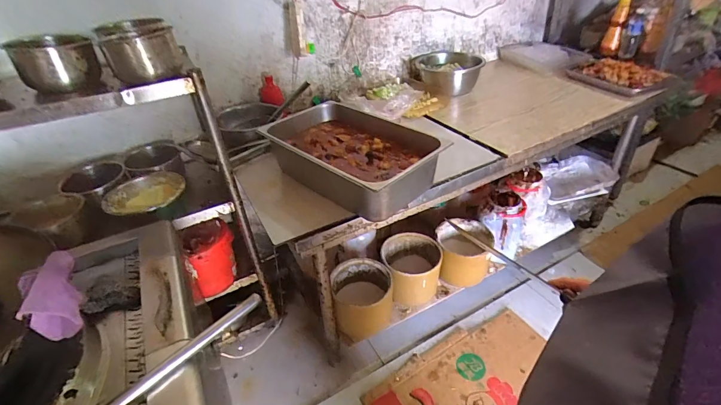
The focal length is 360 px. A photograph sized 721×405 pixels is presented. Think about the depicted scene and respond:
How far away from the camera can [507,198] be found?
1485 millimetres

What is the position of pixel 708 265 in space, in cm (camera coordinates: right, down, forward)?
(21.7, 3.9, 22.4)

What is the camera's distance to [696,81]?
6.858 ft

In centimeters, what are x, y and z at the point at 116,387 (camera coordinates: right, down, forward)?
(-43.5, 33.1, 63.7)

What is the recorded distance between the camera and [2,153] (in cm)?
112.1

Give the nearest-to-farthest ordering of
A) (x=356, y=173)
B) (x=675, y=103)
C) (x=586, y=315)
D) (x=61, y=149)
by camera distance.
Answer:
(x=586, y=315) → (x=356, y=173) → (x=61, y=149) → (x=675, y=103)

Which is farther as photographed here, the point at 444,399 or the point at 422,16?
the point at 422,16

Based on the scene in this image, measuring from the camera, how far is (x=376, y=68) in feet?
5.416

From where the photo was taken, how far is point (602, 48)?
1.744 metres

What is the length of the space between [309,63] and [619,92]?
1260 mm

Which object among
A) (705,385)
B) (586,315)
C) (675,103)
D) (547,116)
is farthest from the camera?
(675,103)

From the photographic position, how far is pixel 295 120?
1.220 meters

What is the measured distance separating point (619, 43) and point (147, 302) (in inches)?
86.33

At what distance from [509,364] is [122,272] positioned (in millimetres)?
1329

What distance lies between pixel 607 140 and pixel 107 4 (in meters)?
2.344

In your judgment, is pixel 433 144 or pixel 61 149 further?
pixel 61 149

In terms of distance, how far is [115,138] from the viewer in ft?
4.249

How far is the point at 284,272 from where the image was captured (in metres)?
1.741

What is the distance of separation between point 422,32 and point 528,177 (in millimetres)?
852

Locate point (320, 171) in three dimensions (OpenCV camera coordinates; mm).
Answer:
(-105, -80, 931)

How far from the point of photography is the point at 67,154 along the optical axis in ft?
4.068

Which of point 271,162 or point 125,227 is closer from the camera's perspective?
point 125,227

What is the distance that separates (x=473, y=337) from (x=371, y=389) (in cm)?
45.8
